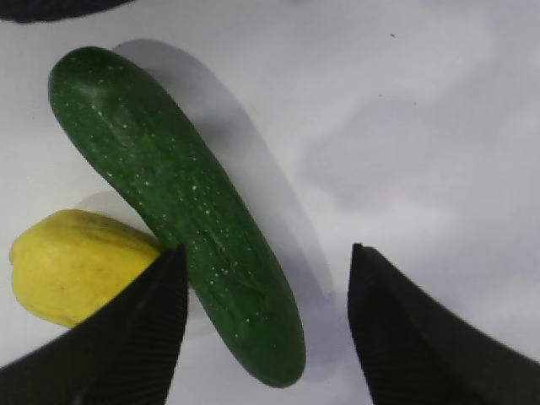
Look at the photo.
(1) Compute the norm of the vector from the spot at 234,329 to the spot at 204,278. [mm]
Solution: Close to 26 millimetres.
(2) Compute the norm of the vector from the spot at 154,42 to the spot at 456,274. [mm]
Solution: Close to 226 millimetres.
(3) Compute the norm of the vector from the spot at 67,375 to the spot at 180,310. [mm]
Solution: Close to 49 millimetres.
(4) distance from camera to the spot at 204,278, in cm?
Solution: Depth: 17.3 centimetres.
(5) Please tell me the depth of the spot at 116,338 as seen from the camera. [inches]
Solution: I'd say 2.9 inches.
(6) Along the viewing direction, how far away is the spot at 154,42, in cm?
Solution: Looks like 20.7 centimetres.
